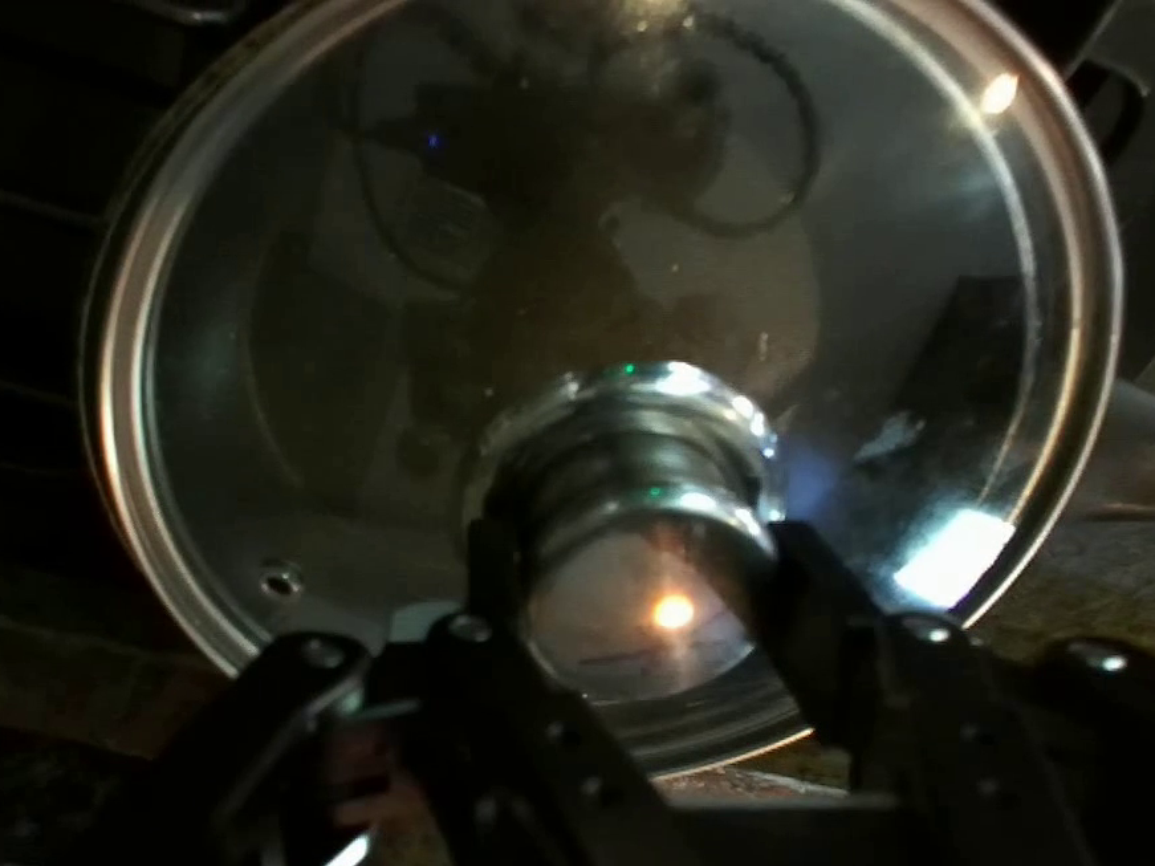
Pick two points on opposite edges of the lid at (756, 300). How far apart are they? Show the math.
Real span: about 17.2 cm
Opposite edges: (103, 346), (1119, 275)
Span in the image = sqrt((1119 - 103)^2 + (346 - 275)^2) = 1018 px
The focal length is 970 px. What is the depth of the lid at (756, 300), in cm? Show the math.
Distance = focal length * real span / span in the image = 970 * 17.2 / 1018 = 16.4 cm
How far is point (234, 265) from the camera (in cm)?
16.0
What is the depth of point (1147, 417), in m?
0.210
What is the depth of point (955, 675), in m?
0.112
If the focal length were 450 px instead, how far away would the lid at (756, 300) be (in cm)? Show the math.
Distance = focal length * real span / span in the image = 450 * 17.2 / 1018 = 7.6 cm
